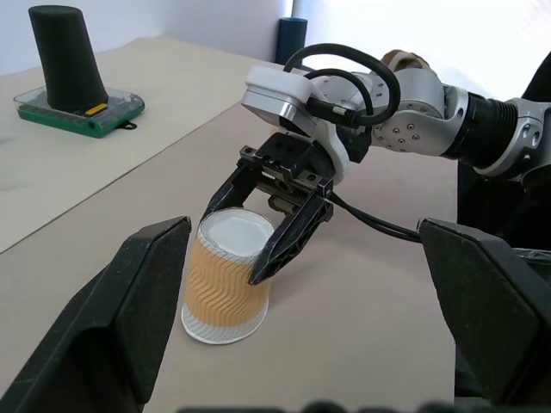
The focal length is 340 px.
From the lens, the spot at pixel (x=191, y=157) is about 456 millimetres away.
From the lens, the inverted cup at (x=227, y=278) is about 223 millimetres away.
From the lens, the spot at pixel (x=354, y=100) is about 270 millimetres away.
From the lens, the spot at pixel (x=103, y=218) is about 347 millimetres away.
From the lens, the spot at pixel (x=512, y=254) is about 72 millimetres away.
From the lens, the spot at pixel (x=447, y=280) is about 87 millimetres away.
